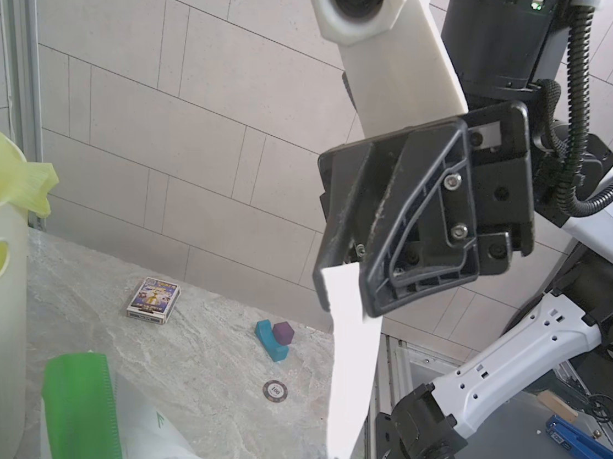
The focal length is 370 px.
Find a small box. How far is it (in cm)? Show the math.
Location: (152, 303)
Opposite edges: (134, 295), (172, 306)
Apparent size = √((172 - 134)² + (306 - 295)²) = 40 px
True size ≈ 6.5 cm
Distance = focal length · true size / apparent size = 370 · 6.5 / 40 = 60.1 cm
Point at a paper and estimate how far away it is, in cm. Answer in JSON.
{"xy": [357, 330], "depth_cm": 12.2}
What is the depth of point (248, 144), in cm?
64.8
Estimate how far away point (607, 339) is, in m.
0.403
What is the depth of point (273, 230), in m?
0.720
